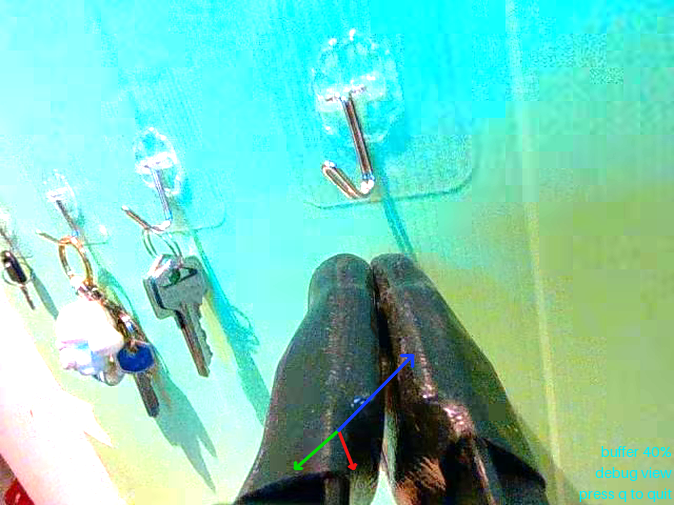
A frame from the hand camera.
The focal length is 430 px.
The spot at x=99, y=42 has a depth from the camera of 15cm.
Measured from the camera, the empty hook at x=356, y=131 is 11cm away.
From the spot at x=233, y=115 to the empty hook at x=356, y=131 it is 4cm.
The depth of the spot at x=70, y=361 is 21cm.
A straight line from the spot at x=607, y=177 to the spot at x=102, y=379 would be 25cm long.
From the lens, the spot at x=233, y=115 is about 13cm away.
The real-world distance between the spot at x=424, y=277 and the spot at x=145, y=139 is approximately 12cm.
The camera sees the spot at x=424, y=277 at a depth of 9cm.
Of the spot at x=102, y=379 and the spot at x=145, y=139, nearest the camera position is the spot at x=145, y=139.
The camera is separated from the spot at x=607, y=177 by 8cm.
